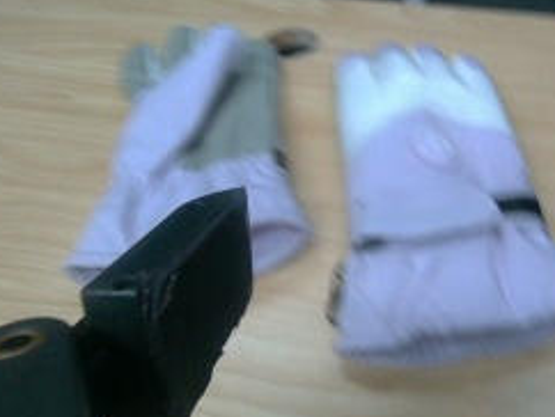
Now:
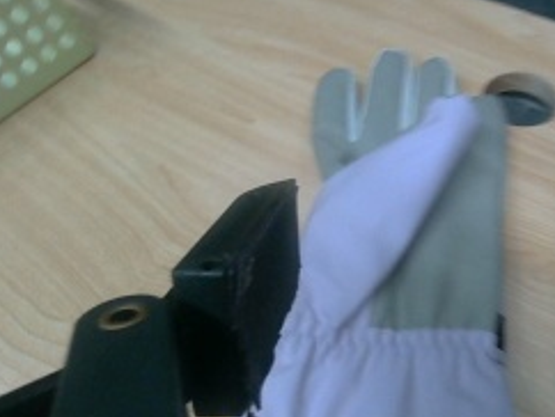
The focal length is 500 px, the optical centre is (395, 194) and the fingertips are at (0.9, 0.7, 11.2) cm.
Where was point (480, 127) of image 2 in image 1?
[252, 53]
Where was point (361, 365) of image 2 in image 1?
[173, 191]
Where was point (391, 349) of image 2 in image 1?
[194, 178]
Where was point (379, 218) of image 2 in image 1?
[175, 108]
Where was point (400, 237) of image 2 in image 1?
[193, 116]
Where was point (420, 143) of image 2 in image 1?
[200, 62]
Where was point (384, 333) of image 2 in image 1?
[188, 172]
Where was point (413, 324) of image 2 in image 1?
[209, 162]
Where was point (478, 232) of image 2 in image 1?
[254, 109]
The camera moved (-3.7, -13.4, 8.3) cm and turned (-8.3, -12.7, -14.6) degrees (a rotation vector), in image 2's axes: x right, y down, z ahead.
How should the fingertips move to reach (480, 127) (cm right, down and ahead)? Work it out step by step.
In image 1: (252, 53)
Lens distortion: small
Without the rotation = (252, 53) rotated by (8.3, 12.7, 14.6) degrees = (411, -42)
Disparity in y = -42 − 127 = -169 px
Pixels from centre = -42 − 194 = -236 px
Depth = (focal length × move down − pixels from centre × move ahead) / disparity = (500 × (-13.4) − (-236) × 8.3) / (-169) = (-6700 − (-1958.8)) / (-169) = -4741.2 / (-169) = 28.1 cm
Right of the camera = (x − centre x) × depth / focal length = (480 − 395) × 28.1 / 500 = 4.8 cm
Down from the camera = (y − centre y) × depth / focal length = (127 − 194) × 28.1 / 500 = -3.8 cm
Offset = (right, down, depth) − fingertips = (4.8, -3.8, 28.1) − (0.9, 0.7, 11.2) = (3.9, -4.5, 16.9) cm
Would the fingertips close on that exact spot? no
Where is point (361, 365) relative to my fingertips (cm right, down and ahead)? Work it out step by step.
In image 1: (173, 191)
Lens distortion: small
Without the rotation = (173, 191) rotated by (8.3, 12.7, 14.6) degrees = (308, 81)
Disparity in y = 81 − 365 = -284 px
Pixels from centre = 81 − 194 = -113 px
Depth = (focal length × move down − pixels from centre × move ahead) / disparity = (500 × (-13.4) − (-113) × 8.3) / (-284) = (-6700 − (-937.9)) / (-284) = -5762.1 / (-284) = 20.3 cm
Right of the camera = (x − centre x) × depth / focal length = (361 − 395) × 20.3 / 500 = -1.4 cm
Down from the camera = (y − centre y) × depth / focal length = (365 − 194) × 20.3 / 500 = 6.9 cm
Offset = (right, down, depth) − fingertips = (-1.4, 6.9, 20.3) − (0.9, 0.7, 11.2) = (-2.3, 6.2, 9.1) cm
Would the fingertips close on that exact spot? no
